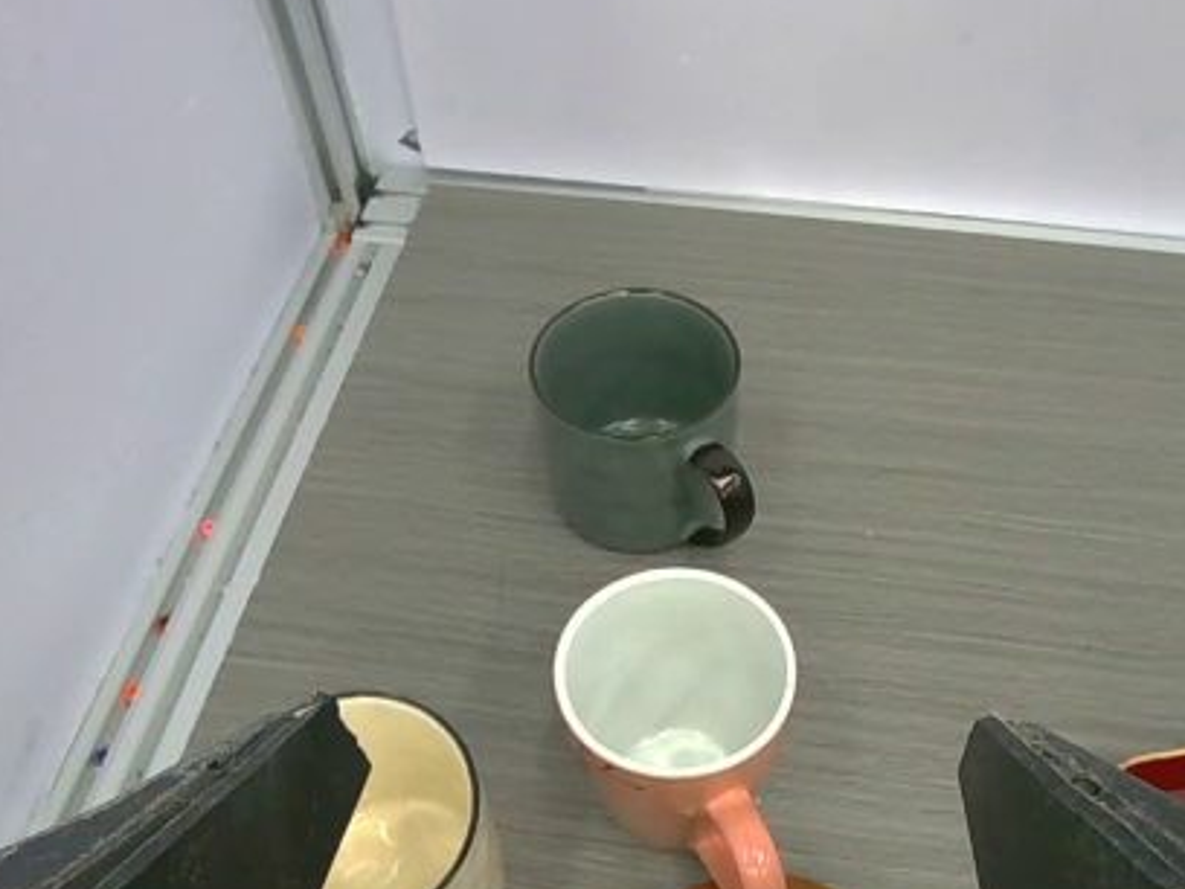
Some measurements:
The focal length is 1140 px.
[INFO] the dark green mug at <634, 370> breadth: 7.8cm.
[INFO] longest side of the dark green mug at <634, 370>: 11.5cm.
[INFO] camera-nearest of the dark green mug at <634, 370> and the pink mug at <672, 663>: The pink mug.
